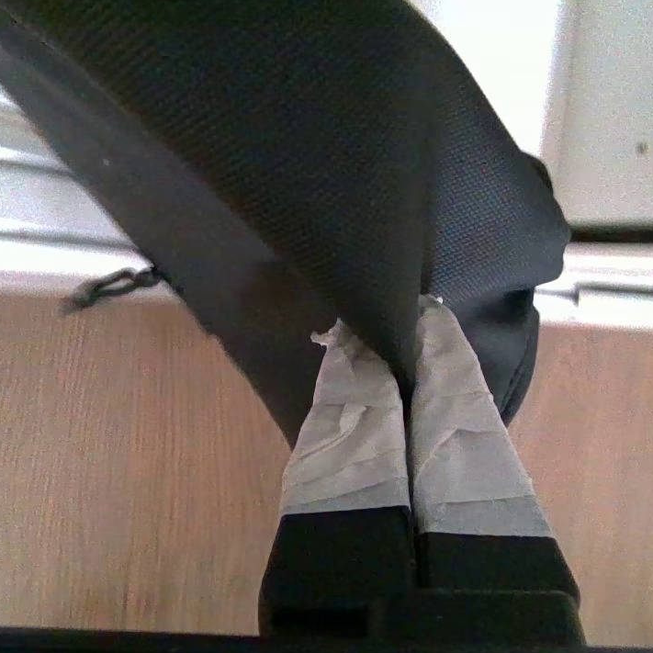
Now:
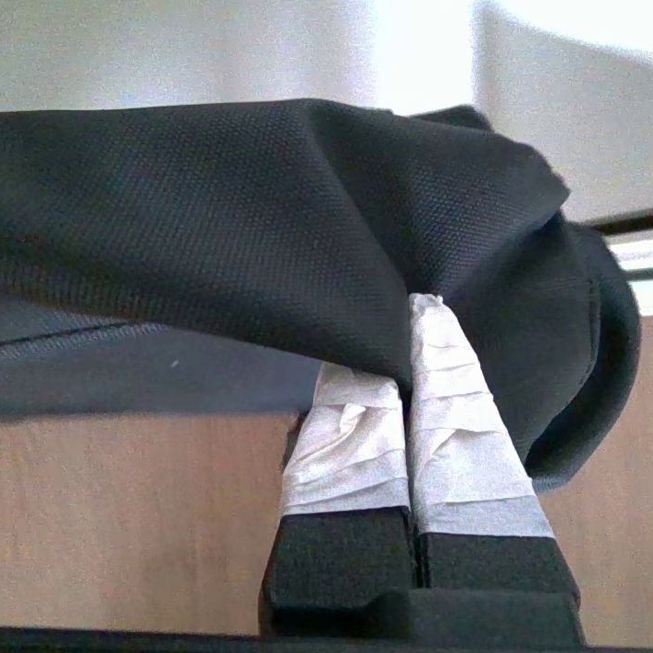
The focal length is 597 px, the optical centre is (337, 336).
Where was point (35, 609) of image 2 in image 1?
out of view
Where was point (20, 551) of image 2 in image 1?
out of view
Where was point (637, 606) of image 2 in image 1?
[607, 639]
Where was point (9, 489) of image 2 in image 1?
out of view
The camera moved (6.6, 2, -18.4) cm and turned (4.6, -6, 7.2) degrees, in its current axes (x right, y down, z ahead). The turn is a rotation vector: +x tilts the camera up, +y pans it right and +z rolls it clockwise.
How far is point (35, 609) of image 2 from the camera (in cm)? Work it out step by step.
Match in image 1: out of view, so can't triangulate
Depth ≈ 56.8 cm
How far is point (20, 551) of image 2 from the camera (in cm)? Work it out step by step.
Match in image 1: out of view, so can't triangulate
Depth ≈ 56.5 cm
